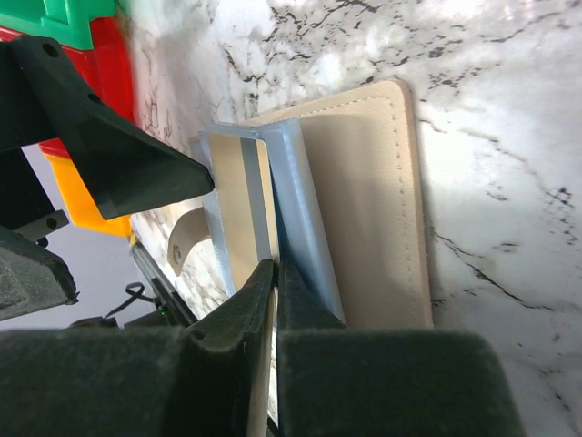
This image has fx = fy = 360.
Operator: Could you check which is nearer to the camera, point (473, 37) or point (249, 180)? Answer in a sentence.
Robot: Of the two, point (473, 37) and point (249, 180), the one nearest the camera is point (473, 37).
Operator: Okay, how far behind point (450, 260) does point (305, 69) sit? Round it. Answer in a sentence.
Robot: How much farther point (305, 69) is than point (450, 260) from the camera: 2 centimetres.
Operator: Now find how far point (334, 146) is from point (228, 61). Round it. Answer in a sentence.
Robot: The distance from point (228, 61) to point (334, 146) is 7 centimetres.
